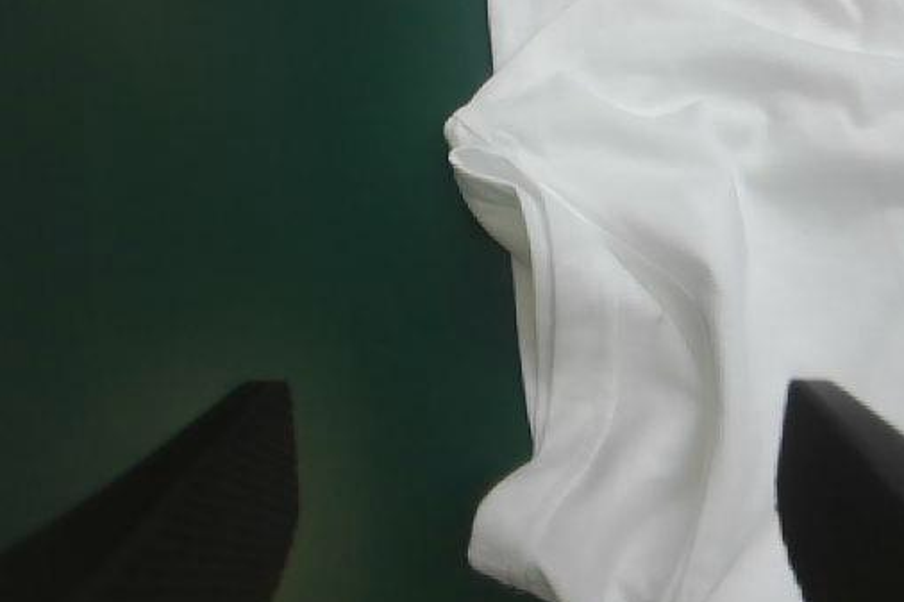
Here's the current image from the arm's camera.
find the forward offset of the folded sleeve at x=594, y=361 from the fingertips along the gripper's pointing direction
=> 0.158 meters.
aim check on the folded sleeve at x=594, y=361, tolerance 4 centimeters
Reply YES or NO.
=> NO.
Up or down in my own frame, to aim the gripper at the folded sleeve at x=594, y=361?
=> Down.
